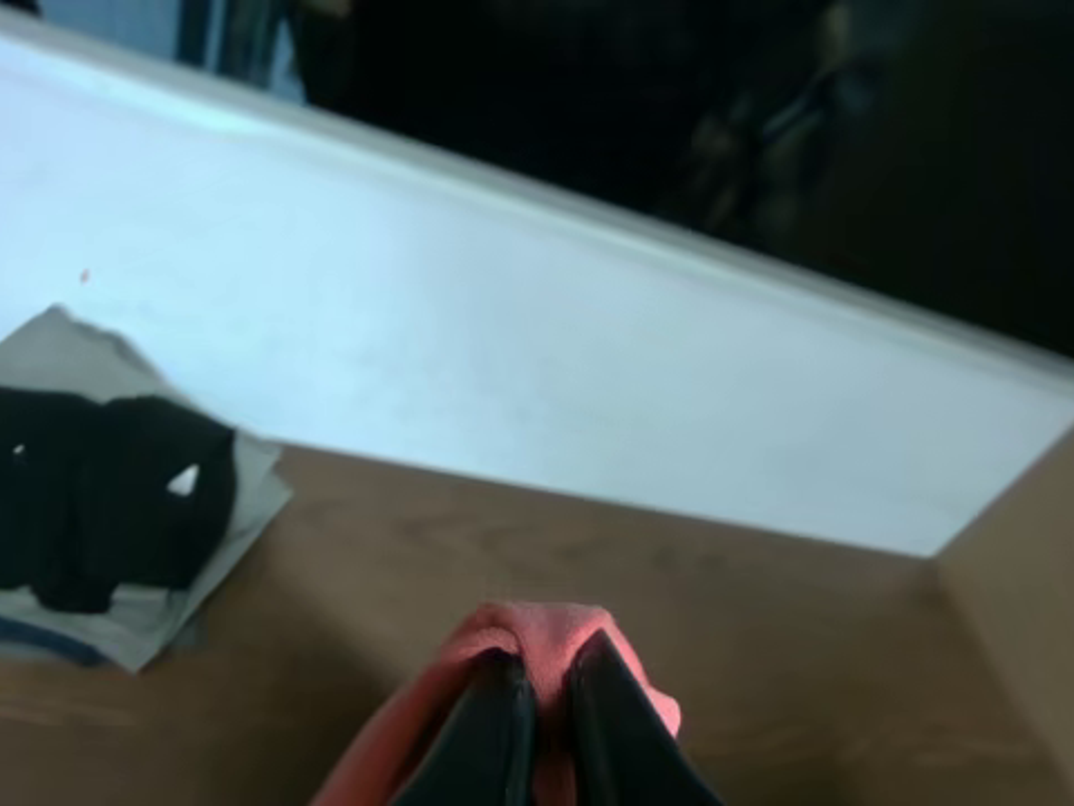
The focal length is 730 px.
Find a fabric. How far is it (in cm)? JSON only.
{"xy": [540, 634], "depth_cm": 8.6}
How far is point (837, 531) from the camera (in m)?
1.102
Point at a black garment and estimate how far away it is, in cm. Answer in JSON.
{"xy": [59, 513], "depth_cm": 57.0}
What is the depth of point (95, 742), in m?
0.560
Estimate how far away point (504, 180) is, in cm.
71.5
